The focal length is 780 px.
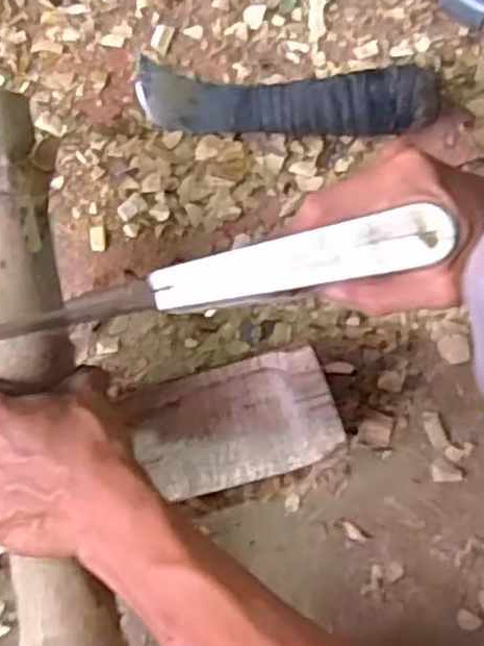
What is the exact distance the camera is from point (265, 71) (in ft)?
1.766

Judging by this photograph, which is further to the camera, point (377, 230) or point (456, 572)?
point (456, 572)

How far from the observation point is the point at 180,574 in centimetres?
32.1

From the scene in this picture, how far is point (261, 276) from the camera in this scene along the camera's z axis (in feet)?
1.070

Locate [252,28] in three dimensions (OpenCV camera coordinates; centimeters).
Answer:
(0.8, -21.0, 53.9)

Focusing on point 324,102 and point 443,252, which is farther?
point 324,102

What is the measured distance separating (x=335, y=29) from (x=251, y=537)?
0.346 metres

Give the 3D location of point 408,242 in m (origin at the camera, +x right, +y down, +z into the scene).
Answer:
(0.067, -0.034, 0.324)

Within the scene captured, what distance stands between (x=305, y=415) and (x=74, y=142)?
240 mm

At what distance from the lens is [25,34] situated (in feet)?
1.755

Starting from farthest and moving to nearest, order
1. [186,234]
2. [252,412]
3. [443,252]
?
[186,234] → [252,412] → [443,252]

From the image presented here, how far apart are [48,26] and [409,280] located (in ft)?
1.150

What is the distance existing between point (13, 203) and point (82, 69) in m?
0.163

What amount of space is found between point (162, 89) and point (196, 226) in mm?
101

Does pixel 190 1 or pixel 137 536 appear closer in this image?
pixel 137 536

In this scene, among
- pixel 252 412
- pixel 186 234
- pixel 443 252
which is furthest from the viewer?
pixel 186 234

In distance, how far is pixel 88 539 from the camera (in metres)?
0.366

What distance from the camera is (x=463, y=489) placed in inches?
20.27

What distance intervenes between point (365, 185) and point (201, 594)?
0.176 m

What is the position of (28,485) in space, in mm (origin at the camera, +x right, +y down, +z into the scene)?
(-103, 77, 382)

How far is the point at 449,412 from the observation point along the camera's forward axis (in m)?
0.521

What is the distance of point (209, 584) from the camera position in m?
0.312

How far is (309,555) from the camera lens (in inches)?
19.93
